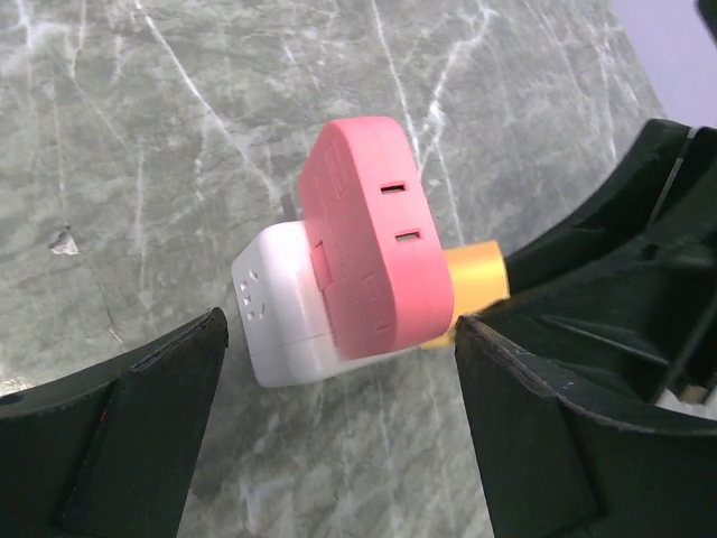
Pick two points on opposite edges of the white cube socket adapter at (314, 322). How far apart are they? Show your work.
True size ~ 5.8 cm
Opposite edges: (283, 223), (331, 376)
Size in the image = sqrt((331 - 283)**2 + (376 - 223)**2) = 160 px
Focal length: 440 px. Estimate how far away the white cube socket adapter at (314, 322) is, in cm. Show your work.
Depth = focal length * true size / size in the image = 440 * 5.8 / 160 = 15.9 cm
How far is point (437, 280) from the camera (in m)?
0.124
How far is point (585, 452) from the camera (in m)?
0.064
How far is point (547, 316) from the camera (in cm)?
17.3
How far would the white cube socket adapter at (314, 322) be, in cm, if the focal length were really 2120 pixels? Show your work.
Depth = focal length * true size / size in the image = 2120 * 5.8 / 160 = 76.8 cm
